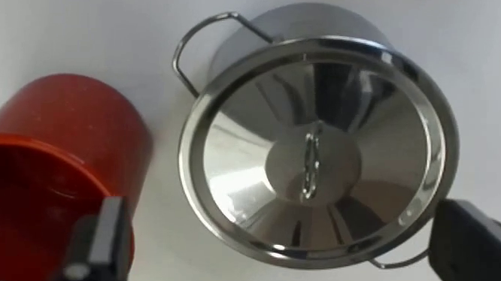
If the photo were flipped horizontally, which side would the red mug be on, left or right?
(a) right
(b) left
(a)
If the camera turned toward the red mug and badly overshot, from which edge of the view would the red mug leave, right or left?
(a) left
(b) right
(b)
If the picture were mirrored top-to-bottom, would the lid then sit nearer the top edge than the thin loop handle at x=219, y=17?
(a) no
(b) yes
(b)
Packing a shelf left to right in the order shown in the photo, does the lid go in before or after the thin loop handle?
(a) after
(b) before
(a)
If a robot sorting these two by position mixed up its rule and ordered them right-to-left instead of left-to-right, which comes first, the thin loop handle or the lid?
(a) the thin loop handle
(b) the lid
(b)
